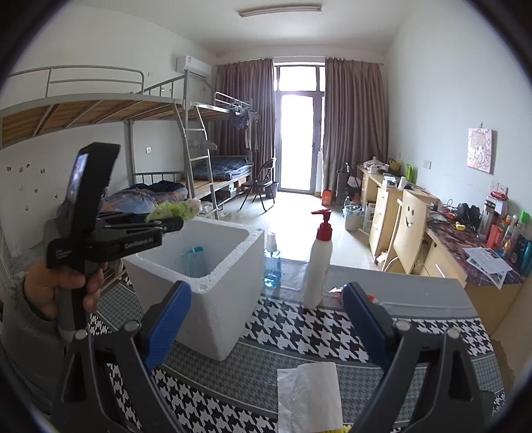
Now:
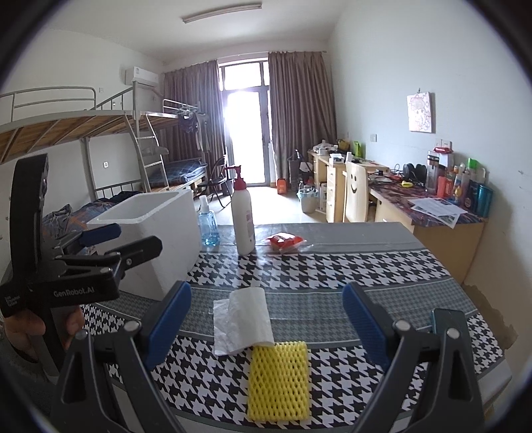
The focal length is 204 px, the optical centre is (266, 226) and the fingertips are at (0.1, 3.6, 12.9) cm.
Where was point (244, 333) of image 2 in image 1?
[314, 417]
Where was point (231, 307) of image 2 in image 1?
[300, 384]
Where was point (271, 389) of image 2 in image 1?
out of view
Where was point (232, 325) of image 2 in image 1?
[301, 405]
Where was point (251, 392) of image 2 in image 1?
out of view
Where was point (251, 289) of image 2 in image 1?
[323, 364]
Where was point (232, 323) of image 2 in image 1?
[301, 403]
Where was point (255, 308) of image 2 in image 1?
[327, 390]
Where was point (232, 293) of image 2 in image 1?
[301, 366]
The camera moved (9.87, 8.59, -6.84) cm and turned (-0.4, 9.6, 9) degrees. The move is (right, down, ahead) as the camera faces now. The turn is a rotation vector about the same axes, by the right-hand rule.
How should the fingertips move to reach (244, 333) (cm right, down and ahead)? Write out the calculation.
In image 1: (314, 417)
Lens distortion: too large to triangulate
Depth ~ 24.3 cm
Right of the camera ~ -3.0 cm
Down from the camera ~ 14.2 cm
From the fingertips = (right, down, depth) - fingertips = (-3.0, 14.2, 24.3) - (0.1, 3.6, 12.9) = (-3.1, 10.6, 11.4) cm
Between the fingers? no
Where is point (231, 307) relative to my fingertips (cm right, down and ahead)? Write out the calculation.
In image 1: (300, 384)
Lens distortion: too large to triangulate
Depth ~ 29.6 cm
Right of the camera ~ -5.4 cm
Down from the camera ~ 12.5 cm
From the fingertips = (right, down, depth) - fingertips = (-5.4, 12.5, 29.6) - (0.1, 3.6, 12.9) = (-5.5, 8.9, 16.7) cm
Between the fingers? no
